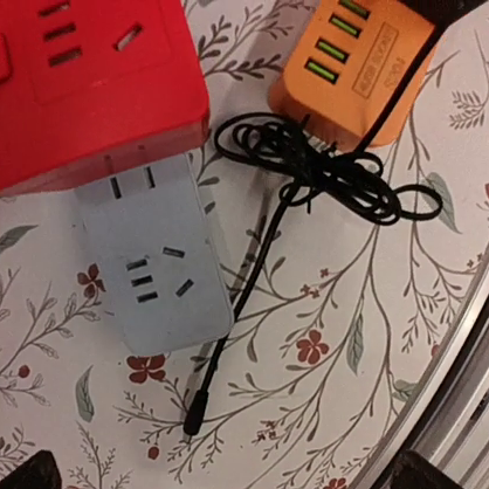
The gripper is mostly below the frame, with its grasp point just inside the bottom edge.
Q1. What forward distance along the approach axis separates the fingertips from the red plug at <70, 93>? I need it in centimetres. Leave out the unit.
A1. 2.2

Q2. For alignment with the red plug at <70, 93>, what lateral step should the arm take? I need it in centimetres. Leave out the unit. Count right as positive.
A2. -3.3

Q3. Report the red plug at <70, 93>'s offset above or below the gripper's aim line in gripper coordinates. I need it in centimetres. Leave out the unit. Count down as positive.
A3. -9.1

